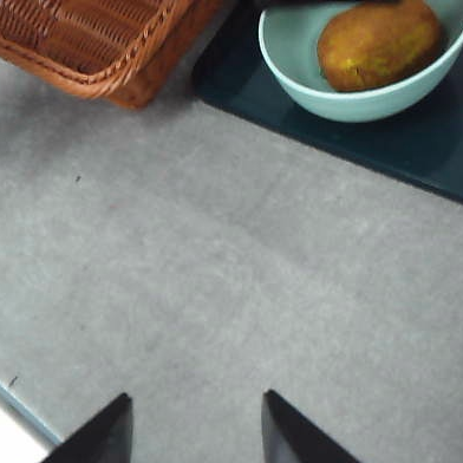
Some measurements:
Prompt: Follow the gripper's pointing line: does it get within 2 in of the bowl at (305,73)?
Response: nope

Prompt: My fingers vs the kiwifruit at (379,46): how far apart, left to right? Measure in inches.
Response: 4.1 in to the right

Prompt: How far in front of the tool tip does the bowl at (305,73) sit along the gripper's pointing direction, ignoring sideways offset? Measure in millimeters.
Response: approximately 269 mm

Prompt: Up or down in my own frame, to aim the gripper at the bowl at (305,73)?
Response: up

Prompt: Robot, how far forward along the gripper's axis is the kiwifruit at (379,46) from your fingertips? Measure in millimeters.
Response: approximately 228 mm

